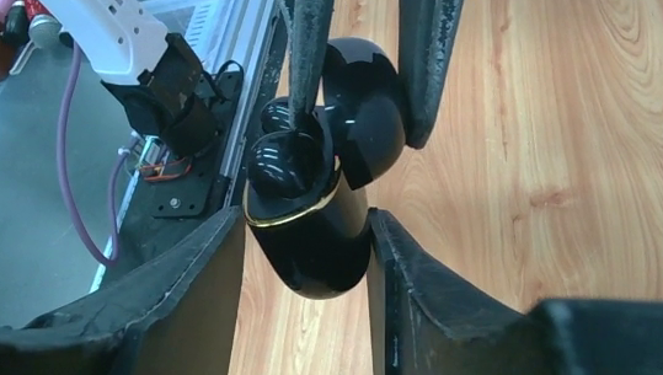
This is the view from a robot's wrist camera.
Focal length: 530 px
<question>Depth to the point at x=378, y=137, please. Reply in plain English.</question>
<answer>Looking through the camera, the point at x=378, y=137 is about 97 mm away.</answer>
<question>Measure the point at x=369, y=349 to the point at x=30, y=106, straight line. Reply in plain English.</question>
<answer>Measured point to point, the point at x=369, y=349 and the point at x=30, y=106 are 643 mm apart.</answer>
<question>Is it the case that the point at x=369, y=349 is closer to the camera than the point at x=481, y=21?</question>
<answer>yes</answer>
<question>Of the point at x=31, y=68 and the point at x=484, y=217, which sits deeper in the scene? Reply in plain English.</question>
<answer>Checking the point at x=31, y=68 against the point at x=484, y=217, the farther from the camera turns out to be the point at x=31, y=68.</answer>
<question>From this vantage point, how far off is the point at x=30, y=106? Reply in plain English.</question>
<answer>The camera is separated from the point at x=30, y=106 by 774 mm.</answer>
